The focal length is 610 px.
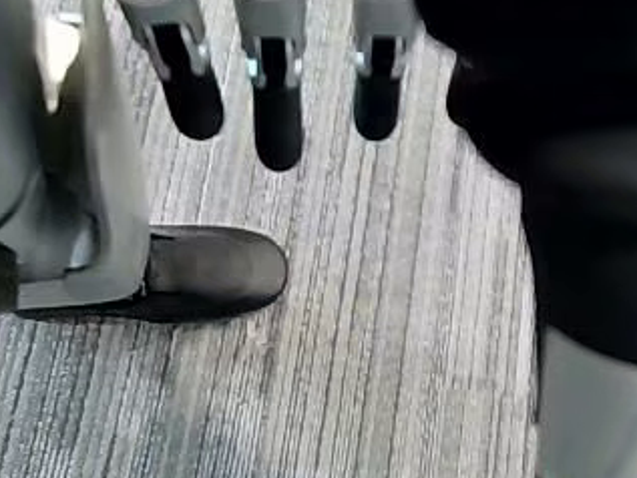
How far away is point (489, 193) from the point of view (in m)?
0.521

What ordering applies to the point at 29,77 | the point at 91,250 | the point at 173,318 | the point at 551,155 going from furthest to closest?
the point at 173,318
the point at 91,250
the point at 29,77
the point at 551,155

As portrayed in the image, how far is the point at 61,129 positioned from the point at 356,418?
1.165 ft

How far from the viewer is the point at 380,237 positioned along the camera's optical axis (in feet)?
1.597

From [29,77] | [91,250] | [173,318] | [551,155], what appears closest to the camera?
[551,155]

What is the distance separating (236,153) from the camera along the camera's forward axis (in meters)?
0.469

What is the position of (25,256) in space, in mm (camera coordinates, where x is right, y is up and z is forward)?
(-71, -4, 149)

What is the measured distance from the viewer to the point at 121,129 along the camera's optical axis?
0.173 metres

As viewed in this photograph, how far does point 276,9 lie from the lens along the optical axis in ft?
0.430

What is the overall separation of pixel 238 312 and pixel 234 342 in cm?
2.5

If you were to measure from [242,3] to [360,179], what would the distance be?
0.369 m

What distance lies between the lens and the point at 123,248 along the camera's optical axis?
0.193 m

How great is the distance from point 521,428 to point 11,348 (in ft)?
1.264

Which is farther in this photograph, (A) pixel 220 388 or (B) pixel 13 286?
(A) pixel 220 388

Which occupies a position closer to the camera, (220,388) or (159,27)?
(159,27)

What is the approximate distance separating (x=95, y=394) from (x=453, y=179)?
32.5 cm

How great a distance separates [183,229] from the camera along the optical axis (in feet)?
1.439

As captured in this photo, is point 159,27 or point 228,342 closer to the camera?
point 159,27

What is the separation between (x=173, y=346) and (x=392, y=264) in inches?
7.09

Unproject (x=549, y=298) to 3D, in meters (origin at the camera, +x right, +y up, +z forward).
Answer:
(0.025, -0.006, 0.065)

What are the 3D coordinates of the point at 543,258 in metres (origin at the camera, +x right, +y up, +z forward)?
(0.024, -0.002, 0.063)

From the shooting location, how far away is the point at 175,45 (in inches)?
5.46

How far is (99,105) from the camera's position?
156mm
